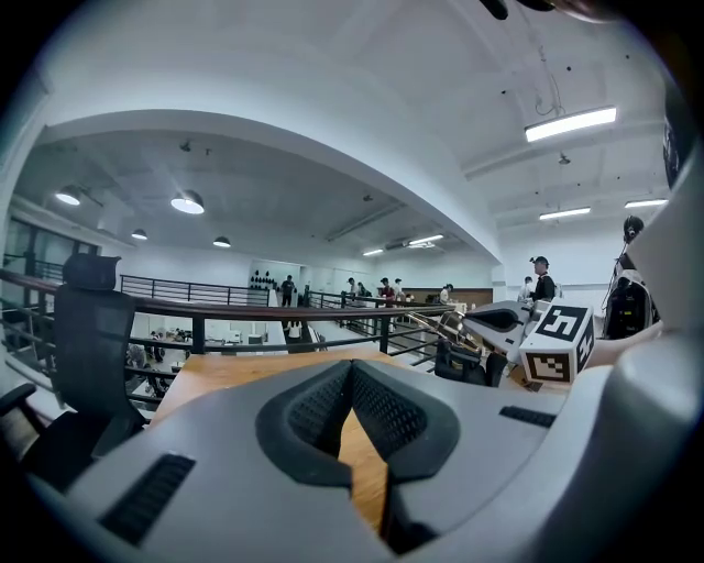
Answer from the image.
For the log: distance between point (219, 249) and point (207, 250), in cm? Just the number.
44
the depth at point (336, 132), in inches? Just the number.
47
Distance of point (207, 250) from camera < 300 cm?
no
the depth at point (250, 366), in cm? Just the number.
61
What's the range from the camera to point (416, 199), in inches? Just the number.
72
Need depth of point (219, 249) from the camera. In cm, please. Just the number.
507
